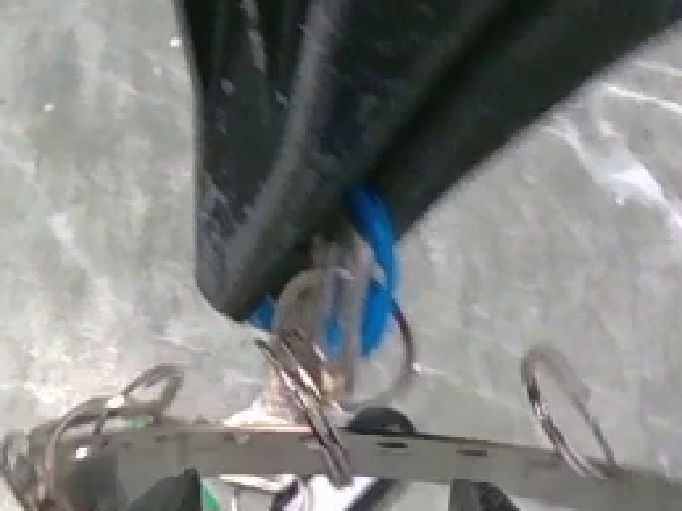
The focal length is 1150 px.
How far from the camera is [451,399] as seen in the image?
12.47 inches

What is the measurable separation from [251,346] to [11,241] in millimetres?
82

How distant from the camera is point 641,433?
12.11 inches

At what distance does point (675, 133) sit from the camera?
0.342 m

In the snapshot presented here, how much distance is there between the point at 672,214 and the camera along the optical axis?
332 millimetres

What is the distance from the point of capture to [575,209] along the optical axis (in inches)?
13.20

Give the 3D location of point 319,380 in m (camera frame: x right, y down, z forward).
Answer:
(-0.003, 0.016, 0.144)

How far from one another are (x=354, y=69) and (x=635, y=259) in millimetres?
232

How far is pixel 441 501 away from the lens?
11.95 inches

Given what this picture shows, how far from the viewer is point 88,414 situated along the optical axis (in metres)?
0.298

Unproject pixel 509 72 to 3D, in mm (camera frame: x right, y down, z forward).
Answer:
(17, -18, 116)

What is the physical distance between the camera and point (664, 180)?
33.6 centimetres

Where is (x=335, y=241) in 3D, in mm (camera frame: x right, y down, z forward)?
(-1, -1, 140)

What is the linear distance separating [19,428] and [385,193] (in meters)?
0.222

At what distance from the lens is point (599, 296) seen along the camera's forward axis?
324 millimetres

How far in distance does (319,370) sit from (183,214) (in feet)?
0.689
